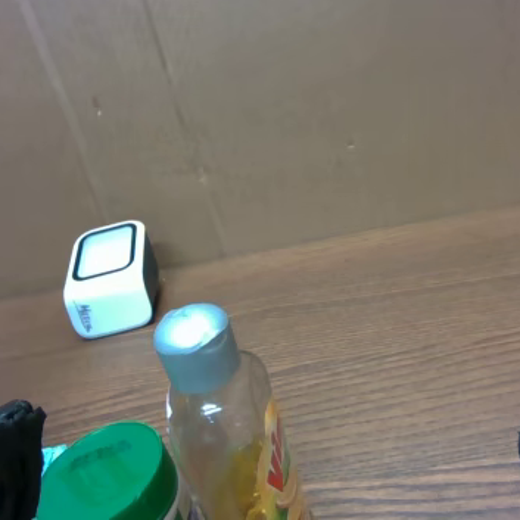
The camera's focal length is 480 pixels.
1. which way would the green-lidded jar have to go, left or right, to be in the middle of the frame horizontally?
right
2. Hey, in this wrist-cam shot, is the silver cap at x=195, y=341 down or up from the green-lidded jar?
up
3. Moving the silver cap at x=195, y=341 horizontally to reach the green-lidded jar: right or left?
left
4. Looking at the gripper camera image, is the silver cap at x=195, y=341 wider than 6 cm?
no
